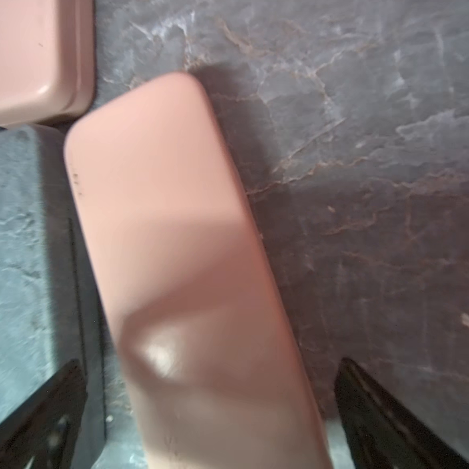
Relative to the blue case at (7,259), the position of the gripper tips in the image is lower.
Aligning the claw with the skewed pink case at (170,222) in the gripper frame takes 16 mm to the left and 40 mm up.
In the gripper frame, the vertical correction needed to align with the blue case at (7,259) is 19 mm up.
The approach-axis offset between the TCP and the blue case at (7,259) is 41 mm.
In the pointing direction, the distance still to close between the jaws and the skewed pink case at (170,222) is 35 mm.
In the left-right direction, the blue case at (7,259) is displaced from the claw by 93 mm to the left.
